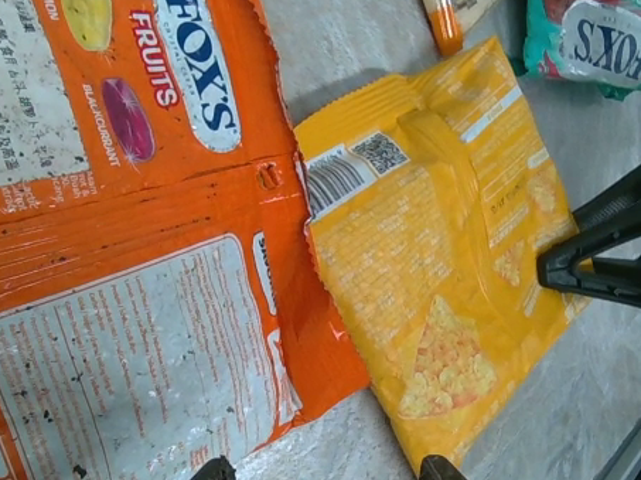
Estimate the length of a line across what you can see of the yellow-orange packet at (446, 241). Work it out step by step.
Actual span ≈ 12.8 cm
Opposite edges: (376, 80), (513, 393)
Span in the image = √((513 − 376)² + (393 − 80)²) = 342 px
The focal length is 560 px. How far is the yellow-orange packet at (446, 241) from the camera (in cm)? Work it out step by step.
Depth = focal length × actual span ÷ span in the image = 560 × 12.8 ÷ 342 = 21.0 cm
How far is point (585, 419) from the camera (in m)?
0.308
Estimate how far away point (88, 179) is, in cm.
10.5
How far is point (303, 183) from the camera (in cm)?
15.3
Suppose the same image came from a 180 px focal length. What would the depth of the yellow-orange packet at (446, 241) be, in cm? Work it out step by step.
Depth = focal length × actual span ÷ span in the image = 180 × 12.8 ÷ 342 = 6.7 cm
